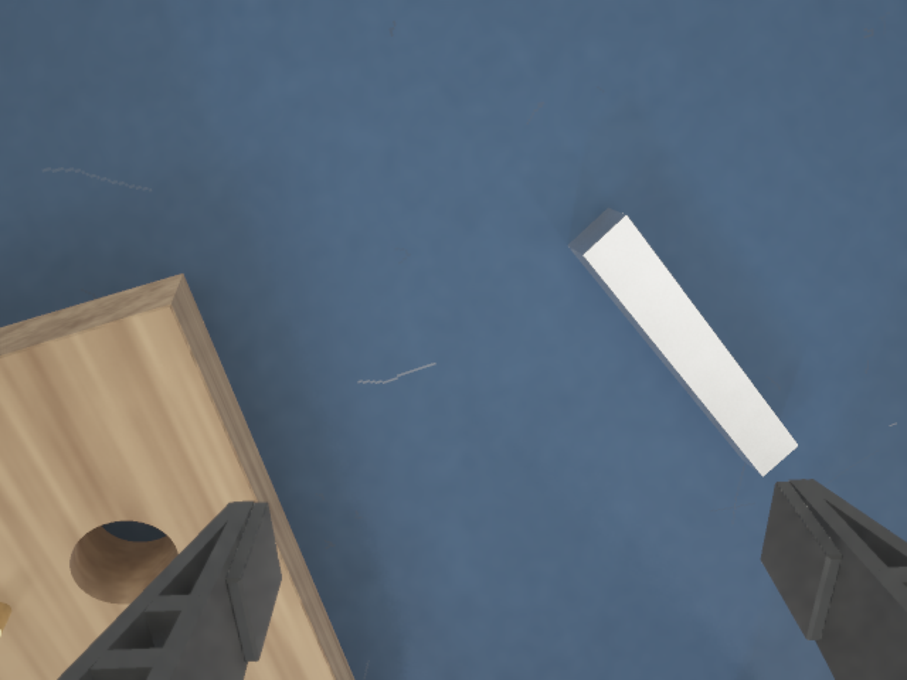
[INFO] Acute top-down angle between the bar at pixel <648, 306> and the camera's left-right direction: 49 degrees
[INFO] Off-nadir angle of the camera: 25 degrees
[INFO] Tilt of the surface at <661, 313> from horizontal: 0 degrees
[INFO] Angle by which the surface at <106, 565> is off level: 90 degrees
